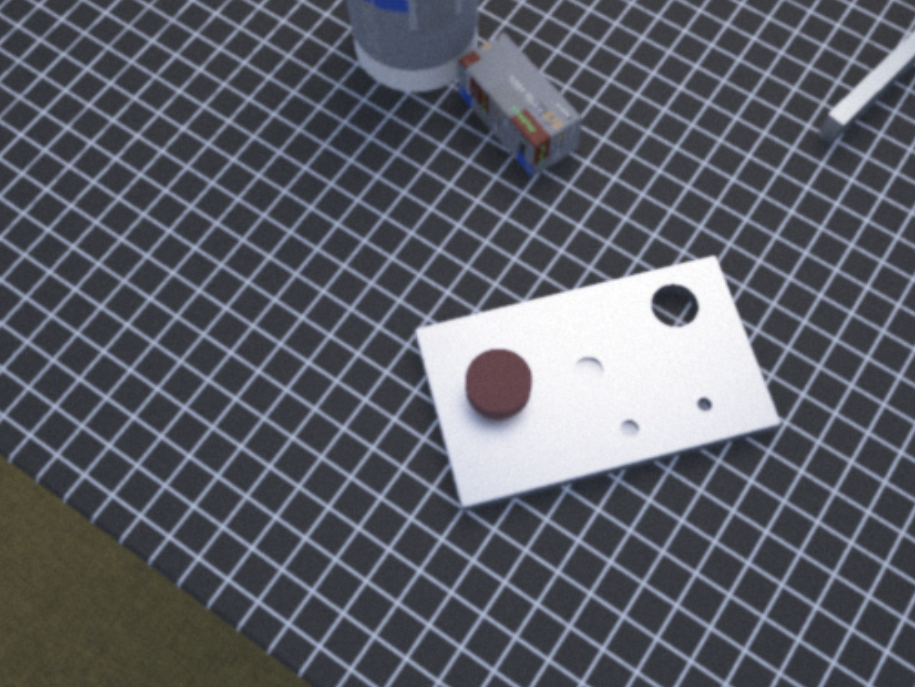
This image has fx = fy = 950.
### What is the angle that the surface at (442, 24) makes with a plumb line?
roughly 0°

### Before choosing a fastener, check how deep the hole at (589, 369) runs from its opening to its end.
roughly 0.4 centimeters

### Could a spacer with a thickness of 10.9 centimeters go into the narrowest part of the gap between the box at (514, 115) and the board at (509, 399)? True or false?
false

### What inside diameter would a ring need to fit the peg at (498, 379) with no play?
roughly 2.7 centimeters

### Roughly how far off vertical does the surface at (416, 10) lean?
roughly 0°

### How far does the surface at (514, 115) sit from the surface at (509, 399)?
roughly 12.9 centimeters

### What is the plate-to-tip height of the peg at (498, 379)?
roughly 1.0 centimeters

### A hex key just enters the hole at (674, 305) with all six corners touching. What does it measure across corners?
roughly 2.1 centimeters

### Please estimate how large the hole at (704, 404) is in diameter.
roughly 0.6 centimeters

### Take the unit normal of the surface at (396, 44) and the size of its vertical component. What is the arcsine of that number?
roughly 0°

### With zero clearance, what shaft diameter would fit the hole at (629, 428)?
roughly 0.8 centimeters

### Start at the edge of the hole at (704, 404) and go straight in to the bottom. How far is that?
roughly 0.6 centimeters

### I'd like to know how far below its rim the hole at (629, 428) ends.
roughly 0.4 centimeters

